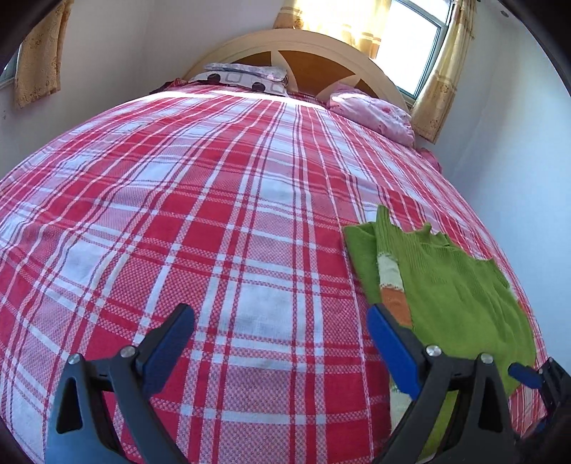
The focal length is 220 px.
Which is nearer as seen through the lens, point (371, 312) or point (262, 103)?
point (371, 312)

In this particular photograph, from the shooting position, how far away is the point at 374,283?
0.185 meters

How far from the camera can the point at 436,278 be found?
0.687 ft

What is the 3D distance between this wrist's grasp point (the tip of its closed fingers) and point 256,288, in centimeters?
3.8

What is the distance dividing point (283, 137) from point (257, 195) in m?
0.260

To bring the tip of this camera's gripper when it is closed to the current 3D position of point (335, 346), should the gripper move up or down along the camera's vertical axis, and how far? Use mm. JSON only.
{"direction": "down", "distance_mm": 42}

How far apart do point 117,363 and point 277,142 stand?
16.36 inches

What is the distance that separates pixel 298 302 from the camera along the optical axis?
0.543ft

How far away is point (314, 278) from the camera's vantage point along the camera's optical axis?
7.37 inches

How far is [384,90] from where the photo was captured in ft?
3.828

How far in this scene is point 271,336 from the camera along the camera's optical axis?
0.140 meters

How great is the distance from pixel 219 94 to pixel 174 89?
232mm

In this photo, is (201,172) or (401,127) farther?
(401,127)

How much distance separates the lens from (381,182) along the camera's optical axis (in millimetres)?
408

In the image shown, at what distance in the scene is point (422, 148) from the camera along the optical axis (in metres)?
1.431

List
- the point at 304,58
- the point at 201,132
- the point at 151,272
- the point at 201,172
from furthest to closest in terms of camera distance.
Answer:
the point at 304,58 → the point at 201,132 → the point at 201,172 → the point at 151,272

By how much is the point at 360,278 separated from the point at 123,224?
0.232 meters

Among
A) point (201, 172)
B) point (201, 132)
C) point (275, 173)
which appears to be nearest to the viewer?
point (201, 172)

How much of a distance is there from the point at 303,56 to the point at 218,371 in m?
1.681

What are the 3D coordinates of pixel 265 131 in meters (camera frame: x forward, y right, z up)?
(0.441, -0.030, 0.250)

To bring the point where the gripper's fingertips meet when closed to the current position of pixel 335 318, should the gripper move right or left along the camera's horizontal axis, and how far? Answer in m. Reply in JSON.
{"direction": "right", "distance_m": 0.045}

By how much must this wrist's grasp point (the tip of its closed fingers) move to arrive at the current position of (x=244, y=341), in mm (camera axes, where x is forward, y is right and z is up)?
(2, -23, -30)

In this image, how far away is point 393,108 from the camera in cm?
103.6

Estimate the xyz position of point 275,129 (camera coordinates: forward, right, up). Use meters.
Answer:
(0.474, -0.009, 0.273)

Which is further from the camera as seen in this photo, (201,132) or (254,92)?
(254,92)

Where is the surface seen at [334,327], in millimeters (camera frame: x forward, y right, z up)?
(156, 42, -65)

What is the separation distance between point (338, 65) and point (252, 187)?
59.24 inches
